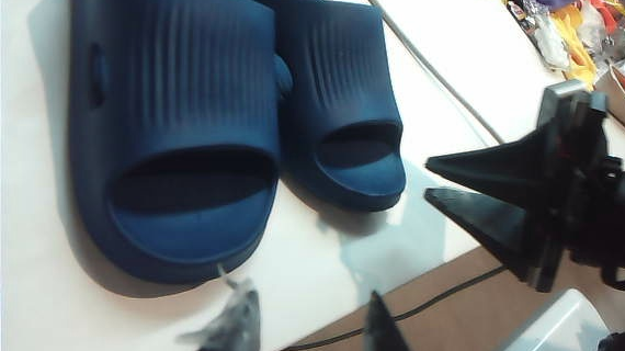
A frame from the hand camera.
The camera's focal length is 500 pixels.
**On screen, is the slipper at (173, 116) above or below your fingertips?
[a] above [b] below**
[a] above

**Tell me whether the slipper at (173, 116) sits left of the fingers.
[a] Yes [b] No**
[a] Yes

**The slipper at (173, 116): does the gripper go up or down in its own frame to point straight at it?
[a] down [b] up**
[a] down

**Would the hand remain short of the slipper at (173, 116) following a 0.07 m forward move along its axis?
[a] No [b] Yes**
[b] Yes

